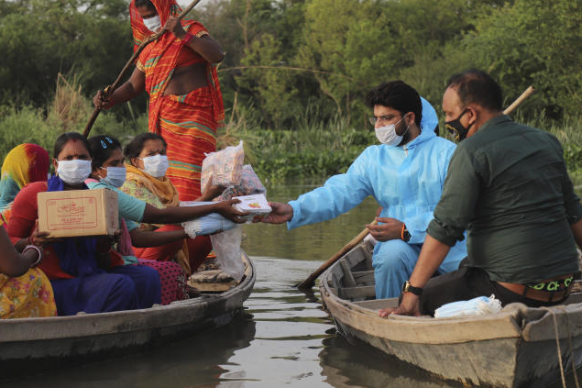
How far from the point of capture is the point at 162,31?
621cm

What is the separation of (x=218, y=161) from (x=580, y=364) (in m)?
2.33

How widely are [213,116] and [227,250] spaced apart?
1506 millimetres

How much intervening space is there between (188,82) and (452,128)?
122 inches

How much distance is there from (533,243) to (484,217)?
234 mm

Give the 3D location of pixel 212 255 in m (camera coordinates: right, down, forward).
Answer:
(-0.56, 0.43, 6.53)

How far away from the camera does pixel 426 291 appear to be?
4.32 metres

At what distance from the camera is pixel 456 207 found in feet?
12.7

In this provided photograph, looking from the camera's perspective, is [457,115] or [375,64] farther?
[375,64]

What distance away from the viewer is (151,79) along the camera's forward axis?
6.94 metres

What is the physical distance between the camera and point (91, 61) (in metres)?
34.1

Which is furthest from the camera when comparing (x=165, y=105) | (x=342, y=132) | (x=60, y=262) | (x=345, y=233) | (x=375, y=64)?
(x=375, y=64)

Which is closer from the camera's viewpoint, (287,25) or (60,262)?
(60,262)

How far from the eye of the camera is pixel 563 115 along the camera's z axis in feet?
106

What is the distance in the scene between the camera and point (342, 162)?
66.2 feet

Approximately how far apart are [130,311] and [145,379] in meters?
0.35

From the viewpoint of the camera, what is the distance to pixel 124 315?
4587 millimetres

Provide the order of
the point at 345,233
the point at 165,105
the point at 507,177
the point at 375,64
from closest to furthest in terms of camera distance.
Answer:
the point at 507,177
the point at 165,105
the point at 345,233
the point at 375,64

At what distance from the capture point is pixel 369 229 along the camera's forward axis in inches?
199

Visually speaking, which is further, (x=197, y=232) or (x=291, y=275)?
(x=291, y=275)

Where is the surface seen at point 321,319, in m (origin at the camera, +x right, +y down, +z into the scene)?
(0.20, 0.81, 5.98)

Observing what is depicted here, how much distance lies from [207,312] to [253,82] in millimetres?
36504

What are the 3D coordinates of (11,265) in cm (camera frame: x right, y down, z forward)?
(-125, 32, 410)
